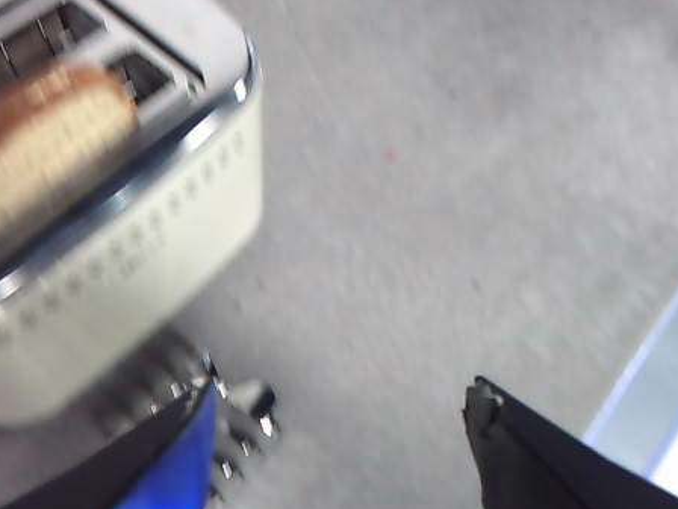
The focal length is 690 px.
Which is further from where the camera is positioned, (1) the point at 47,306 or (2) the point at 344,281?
(2) the point at 344,281

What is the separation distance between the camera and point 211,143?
14.52 inches

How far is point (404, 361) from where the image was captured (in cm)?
50.1

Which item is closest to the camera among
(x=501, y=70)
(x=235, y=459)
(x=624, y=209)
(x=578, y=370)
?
(x=235, y=459)

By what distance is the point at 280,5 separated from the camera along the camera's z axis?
0.647m

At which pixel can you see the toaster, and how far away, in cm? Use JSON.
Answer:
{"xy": [61, 202], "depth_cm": 33.3}

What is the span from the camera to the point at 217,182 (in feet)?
1.328

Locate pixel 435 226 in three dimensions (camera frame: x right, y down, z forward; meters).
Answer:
(0.078, -0.023, 0.554)

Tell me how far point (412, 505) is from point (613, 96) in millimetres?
408

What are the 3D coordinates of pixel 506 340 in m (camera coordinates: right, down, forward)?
(0.126, 0.064, 0.515)

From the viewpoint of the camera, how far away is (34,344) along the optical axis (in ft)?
1.184

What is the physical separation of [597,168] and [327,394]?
1.003ft

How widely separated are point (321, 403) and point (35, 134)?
259mm

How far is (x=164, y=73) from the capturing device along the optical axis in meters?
0.376

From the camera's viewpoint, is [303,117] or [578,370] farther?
[303,117]

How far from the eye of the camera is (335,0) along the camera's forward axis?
2.150ft

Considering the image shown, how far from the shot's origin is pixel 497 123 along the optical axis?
0.606 meters

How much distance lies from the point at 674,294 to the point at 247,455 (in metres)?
0.351
